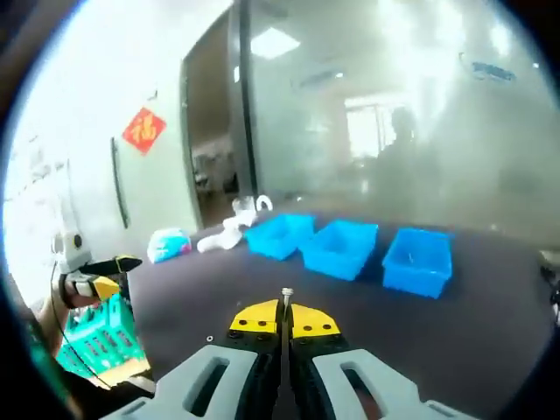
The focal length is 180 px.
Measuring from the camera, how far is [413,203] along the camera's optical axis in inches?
19.80

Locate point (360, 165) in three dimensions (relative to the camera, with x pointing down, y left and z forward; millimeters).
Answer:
(-171, -241, 585)

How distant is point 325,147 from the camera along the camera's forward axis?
644mm

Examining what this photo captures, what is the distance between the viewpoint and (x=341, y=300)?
0.267 metres

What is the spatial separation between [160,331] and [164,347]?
4.1 cm

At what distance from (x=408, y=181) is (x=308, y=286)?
0.451 meters

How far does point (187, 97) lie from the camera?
1.266m

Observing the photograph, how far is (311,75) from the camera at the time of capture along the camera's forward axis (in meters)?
0.560

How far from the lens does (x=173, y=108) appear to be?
123.0 centimetres

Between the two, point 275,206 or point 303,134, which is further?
point 275,206

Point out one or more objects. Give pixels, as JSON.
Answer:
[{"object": "dark table", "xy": [490, 332]}]

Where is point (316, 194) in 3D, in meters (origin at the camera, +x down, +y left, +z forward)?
(-0.086, -0.105, 0.742)

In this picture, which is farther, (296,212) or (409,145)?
(296,212)

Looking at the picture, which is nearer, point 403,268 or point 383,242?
point 403,268

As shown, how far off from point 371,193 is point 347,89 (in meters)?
0.376

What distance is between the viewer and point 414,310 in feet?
0.678

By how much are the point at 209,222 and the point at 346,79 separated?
1600 mm

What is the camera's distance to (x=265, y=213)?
0.799 m
